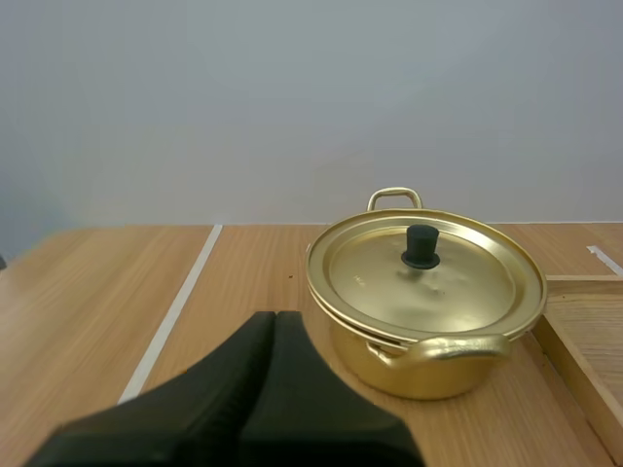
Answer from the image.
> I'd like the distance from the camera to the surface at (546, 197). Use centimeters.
46.6 cm
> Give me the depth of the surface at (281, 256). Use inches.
17.1 in
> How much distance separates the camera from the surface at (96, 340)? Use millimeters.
320 mm
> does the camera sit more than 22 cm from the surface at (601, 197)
yes
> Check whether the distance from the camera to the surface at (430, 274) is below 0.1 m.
no
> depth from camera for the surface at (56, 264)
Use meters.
0.427 m
